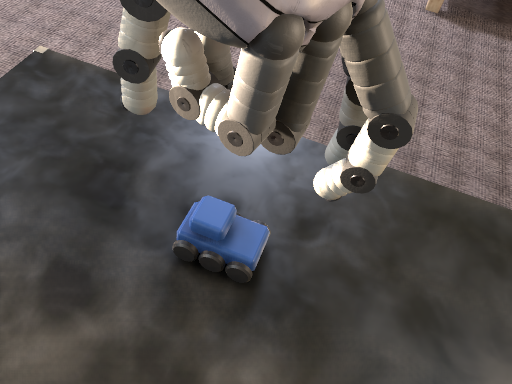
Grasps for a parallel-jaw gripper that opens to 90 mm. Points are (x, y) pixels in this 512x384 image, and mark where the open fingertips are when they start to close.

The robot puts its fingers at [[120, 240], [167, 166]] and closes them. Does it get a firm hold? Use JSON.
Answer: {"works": false, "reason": "misses"}

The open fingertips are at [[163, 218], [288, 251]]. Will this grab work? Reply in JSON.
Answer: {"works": true}

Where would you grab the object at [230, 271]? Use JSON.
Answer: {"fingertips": [[202, 281], [237, 212]]}

